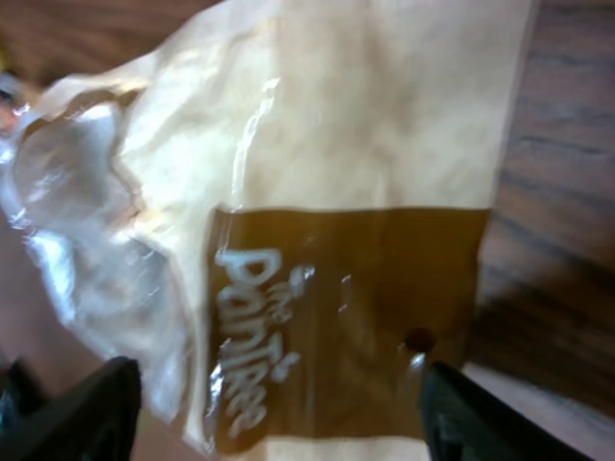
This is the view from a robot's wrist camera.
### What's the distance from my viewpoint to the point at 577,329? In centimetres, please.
8.6 centimetres

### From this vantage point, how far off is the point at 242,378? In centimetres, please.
11.4 centimetres

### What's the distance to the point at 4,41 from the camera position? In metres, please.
0.208 metres

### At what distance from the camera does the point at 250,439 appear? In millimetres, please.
117 millimetres

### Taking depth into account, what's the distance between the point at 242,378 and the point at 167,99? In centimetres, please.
8.2 centimetres

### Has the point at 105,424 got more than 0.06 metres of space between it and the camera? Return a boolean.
True

